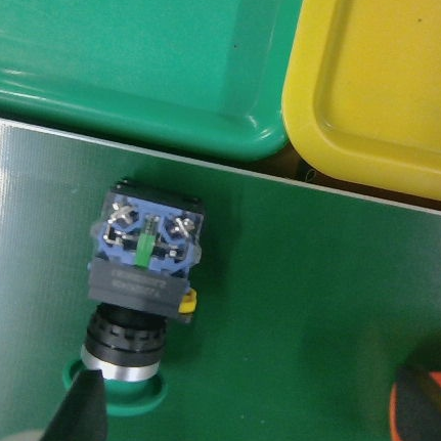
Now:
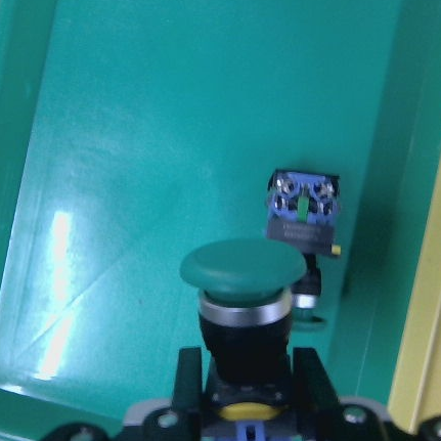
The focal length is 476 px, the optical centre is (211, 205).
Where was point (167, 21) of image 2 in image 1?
out of view
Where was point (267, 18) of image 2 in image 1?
out of view
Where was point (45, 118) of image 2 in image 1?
out of view
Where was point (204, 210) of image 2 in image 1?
out of view
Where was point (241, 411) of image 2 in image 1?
out of view
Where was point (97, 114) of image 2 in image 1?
out of view
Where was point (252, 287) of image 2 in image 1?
out of view
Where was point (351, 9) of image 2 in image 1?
out of view
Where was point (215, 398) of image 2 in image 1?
moved
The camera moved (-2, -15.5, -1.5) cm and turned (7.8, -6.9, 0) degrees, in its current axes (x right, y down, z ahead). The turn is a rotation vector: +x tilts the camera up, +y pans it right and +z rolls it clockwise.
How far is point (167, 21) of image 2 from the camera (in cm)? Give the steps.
Same point in image 1: out of view, so can't triangulate
Depth ≈ 26.8 cm
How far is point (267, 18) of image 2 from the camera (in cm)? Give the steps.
Same point in image 1: out of view, so can't triangulate
Depth ≈ 26.3 cm
